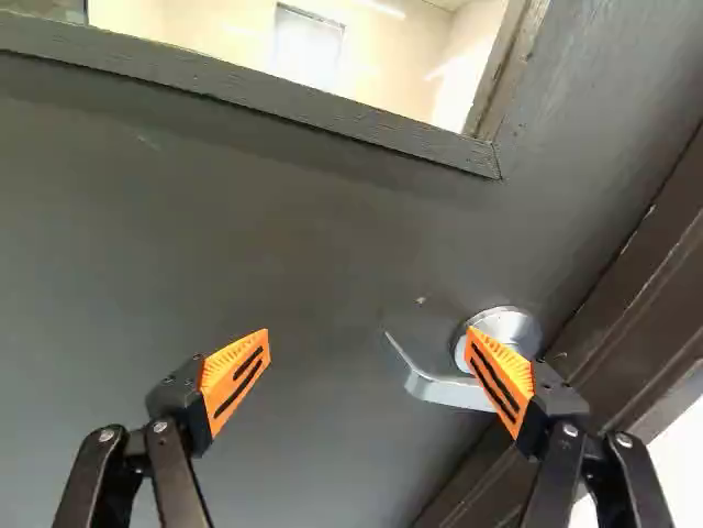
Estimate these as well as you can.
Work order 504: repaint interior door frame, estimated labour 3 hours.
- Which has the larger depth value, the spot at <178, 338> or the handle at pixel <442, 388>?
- the spot at <178, 338>
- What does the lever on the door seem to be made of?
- Shiny silver metal
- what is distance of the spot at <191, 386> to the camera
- 5 inches
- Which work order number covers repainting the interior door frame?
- Work order 504
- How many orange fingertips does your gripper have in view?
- There are two orange fingertips in view.
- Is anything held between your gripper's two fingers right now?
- No, nothing is held between them
